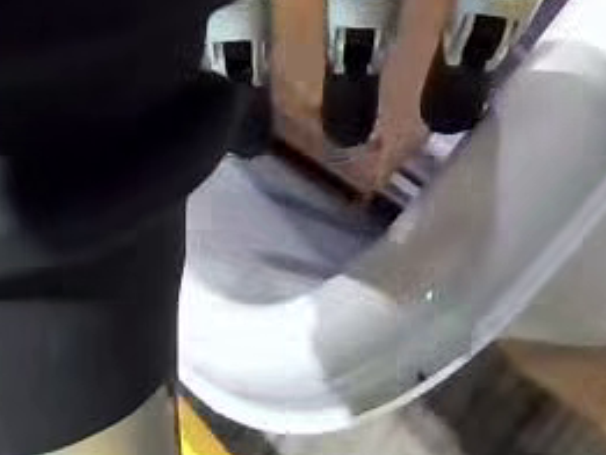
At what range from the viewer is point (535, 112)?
0.465ft

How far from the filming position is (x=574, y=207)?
143mm

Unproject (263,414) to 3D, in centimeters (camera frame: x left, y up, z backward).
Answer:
(1.0, -4.5, -16.6)

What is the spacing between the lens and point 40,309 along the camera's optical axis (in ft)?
0.170

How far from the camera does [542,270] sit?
147 mm

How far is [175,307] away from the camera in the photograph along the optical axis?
0.208 ft

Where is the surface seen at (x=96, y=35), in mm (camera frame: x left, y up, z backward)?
(13, 12, -46)

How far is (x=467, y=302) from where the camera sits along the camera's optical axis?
14.8 centimetres

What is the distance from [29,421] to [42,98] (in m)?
0.027

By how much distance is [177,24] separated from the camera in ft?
0.169

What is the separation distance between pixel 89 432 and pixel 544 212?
10.9cm

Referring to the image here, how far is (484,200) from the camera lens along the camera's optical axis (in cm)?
14.5

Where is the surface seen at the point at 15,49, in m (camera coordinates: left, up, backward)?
(0.017, 0.011, -0.043)

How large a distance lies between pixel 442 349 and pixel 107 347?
10.4cm

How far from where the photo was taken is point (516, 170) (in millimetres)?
143
